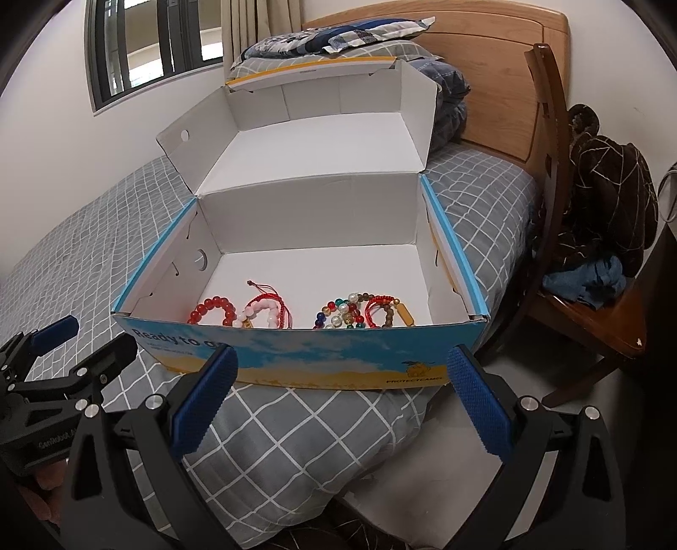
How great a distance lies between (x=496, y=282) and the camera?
359 millimetres

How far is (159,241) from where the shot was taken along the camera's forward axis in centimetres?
25.9

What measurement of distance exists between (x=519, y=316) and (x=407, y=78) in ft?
1.849

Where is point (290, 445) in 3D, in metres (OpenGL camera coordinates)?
(-0.053, -0.160, -0.203)

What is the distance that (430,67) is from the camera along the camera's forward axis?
0.426m

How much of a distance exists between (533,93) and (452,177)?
43.5cm

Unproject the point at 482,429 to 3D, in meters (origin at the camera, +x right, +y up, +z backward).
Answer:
(0.047, -0.053, -0.070)

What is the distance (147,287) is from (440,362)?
1.031 feet

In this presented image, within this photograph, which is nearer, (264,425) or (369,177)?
(264,425)

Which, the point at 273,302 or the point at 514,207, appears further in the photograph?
the point at 514,207

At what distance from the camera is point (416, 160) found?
1.053 feet

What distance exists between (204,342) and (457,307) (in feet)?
0.697

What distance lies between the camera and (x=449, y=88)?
0.471m

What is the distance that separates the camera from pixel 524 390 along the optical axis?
0.652 metres

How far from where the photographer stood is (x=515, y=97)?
1.694 ft

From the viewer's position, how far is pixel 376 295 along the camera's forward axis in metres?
0.313

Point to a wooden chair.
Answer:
(593, 313)

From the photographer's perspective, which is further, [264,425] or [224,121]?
[224,121]
